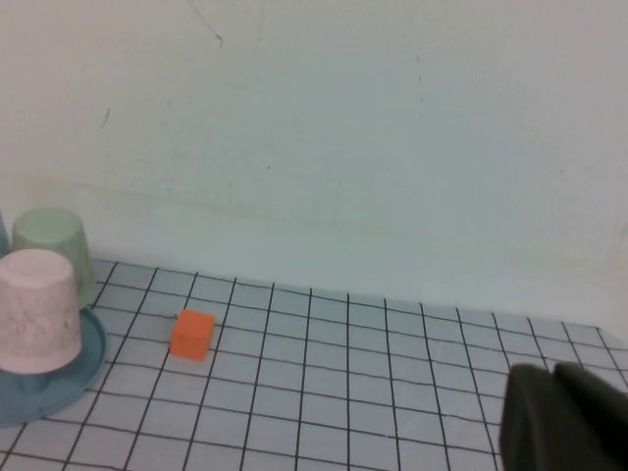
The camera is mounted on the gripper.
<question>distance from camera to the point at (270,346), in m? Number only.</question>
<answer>0.672</answer>
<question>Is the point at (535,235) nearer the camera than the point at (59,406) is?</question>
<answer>no</answer>
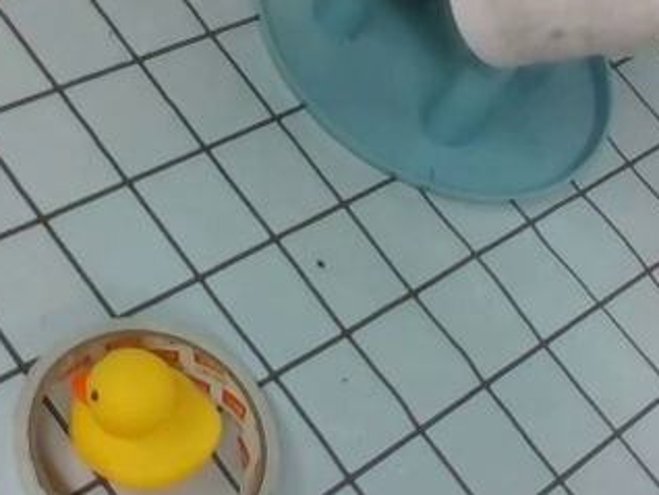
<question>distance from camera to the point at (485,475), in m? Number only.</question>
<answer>0.495</answer>
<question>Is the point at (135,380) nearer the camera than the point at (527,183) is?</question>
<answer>yes</answer>
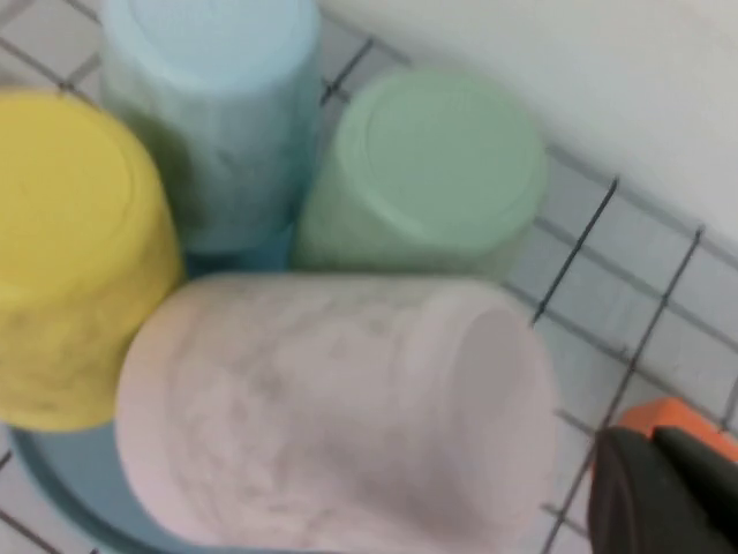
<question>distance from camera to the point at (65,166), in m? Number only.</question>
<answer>0.169</answer>
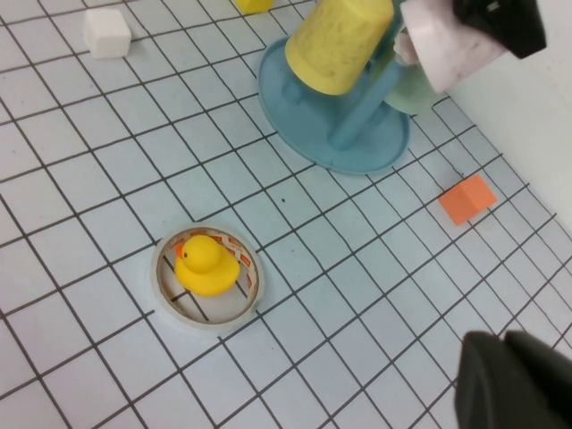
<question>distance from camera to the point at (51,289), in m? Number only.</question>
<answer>0.393</answer>
